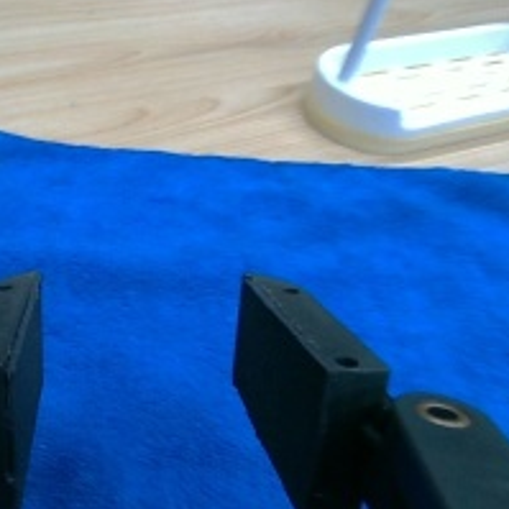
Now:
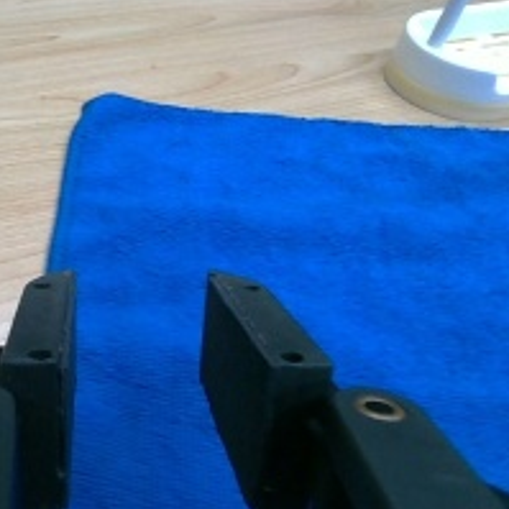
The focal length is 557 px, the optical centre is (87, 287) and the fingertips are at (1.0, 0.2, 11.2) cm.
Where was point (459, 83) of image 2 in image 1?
[366, 117]
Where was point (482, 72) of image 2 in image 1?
[385, 108]
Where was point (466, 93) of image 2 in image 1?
[374, 127]
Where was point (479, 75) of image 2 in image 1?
[384, 110]
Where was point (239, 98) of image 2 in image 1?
[154, 135]
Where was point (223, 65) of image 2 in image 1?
[143, 100]
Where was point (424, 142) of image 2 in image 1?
[307, 180]
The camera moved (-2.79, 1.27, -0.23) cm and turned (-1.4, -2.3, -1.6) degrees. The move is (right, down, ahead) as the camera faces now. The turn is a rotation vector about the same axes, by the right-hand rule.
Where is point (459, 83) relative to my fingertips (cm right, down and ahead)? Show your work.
In image 1: (366, 117)
Lens distortion: small
Without the rotation = (366, 117) rotated by (1.4, 2.3, 1.6) degrees = (402, 107)
Disparity in x = 402 - 459 = -57 px
Pixels from centre = 402 - 87 = 315 px
Depth = (focal length * move right - pixels from centre * move ahead) / disparity = (557 * (-2.79) - 315 * (-0.23)) / (-57) = (-1554.03 - (-72.45)) / (-57) = -1481.58 / (-57) = 26.0 cm
Right of the camera: about 17.5 cm
Down from the camera: about -9.6 cm
From the fingertips = (right, down, depth) - fingertips = (17.5, -9.6, 26.0) - (1.0, 0.2, 11.2) = (16.5, -9.8, 14.8) cm
Would closing now pinch that exact spot? no
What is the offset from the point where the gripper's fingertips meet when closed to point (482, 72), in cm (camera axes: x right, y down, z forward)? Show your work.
In image 1: (385, 108)
Lens distortion: small
Without the rotation = (385, 108) rotated by (1.4, 2.3, 1.6) degrees = (422, 98)
Disparity in x = 422 - 482 = -60 px
Pixels from centre = 422 - 87 = 335 px
Depth = (focal length * move right - pixels from centre * move ahead) / disparity = (557 * (-2.79) - 335 * (-0.23)) / (-60) = (-1554.03 - (-77.05)) / (-60) = -1476.98 / (-60) = 24.6 cm
Right of the camera: about 17.7 cm
Down from the camera: about -9.5 cm
From the fingertips = (right, down, depth) - fingertips = (17.7, -9.5, 24.6) - (1.0, 0.2, 11.2) = (16.7, -9.7, 13.4) cm
Would closing now pinch that exact spot? no
